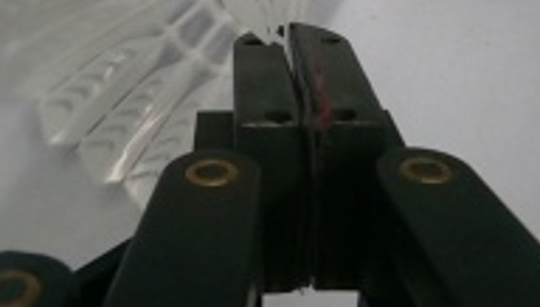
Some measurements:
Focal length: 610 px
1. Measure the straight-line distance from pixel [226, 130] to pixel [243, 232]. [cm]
About 3.0 centimeters.
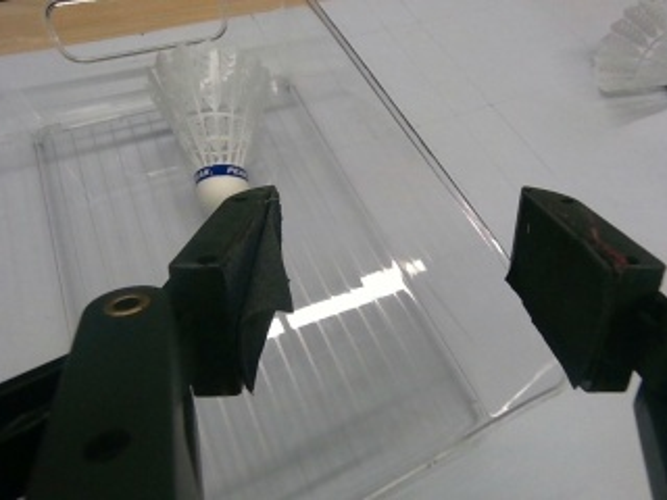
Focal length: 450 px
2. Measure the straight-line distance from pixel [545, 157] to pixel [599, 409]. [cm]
About 16.0 centimeters.
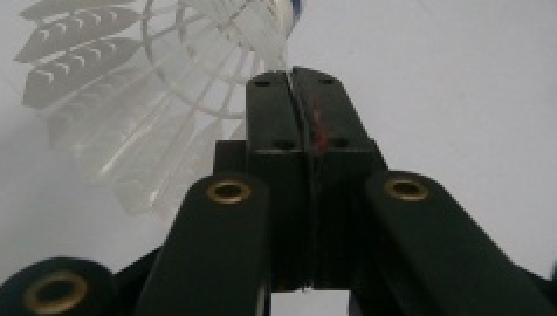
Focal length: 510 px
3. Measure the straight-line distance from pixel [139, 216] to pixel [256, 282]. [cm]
About 14.2 centimeters.
